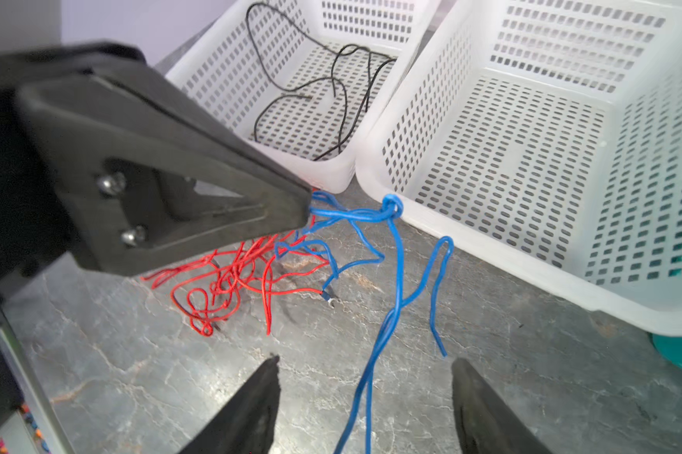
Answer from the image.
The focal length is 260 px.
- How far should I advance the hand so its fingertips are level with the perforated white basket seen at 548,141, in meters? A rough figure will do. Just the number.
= 0.28
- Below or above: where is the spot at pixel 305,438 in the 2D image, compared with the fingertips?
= below
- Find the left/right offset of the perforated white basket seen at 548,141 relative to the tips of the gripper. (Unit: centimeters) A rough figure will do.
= right by 24
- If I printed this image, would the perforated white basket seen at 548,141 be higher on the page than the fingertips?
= yes
